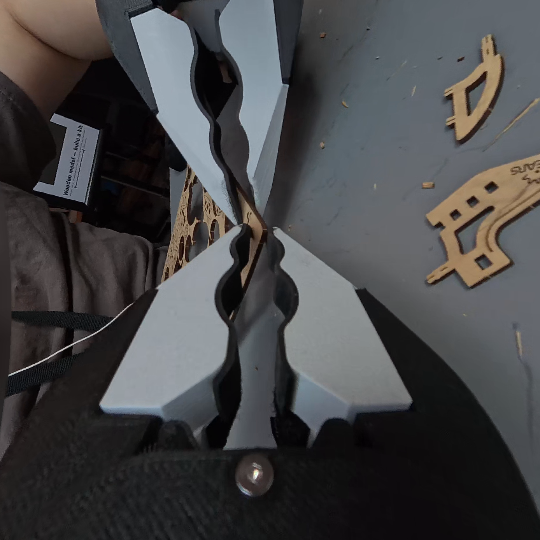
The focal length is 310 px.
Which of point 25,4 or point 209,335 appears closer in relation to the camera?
point 209,335

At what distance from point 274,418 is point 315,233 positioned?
95 millimetres

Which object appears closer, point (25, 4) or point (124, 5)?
point (124, 5)

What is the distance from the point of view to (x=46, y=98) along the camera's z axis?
331mm

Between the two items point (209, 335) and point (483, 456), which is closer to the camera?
point (483, 456)

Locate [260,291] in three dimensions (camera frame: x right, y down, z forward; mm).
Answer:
(-6, 12, 191)

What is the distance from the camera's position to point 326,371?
0.238 ft

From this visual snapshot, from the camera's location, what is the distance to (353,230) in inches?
5.55

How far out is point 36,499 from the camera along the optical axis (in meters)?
0.05

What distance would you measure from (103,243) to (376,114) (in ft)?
1.14

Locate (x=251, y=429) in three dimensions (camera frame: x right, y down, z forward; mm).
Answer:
(-10, 86, 175)

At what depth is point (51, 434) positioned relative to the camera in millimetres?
60

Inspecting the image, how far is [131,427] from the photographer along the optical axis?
0.201ft

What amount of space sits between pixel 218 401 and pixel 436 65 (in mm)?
143

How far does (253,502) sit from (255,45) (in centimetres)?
15.9

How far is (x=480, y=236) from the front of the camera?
0.10 m

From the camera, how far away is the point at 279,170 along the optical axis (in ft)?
0.65

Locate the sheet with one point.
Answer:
(253,246)
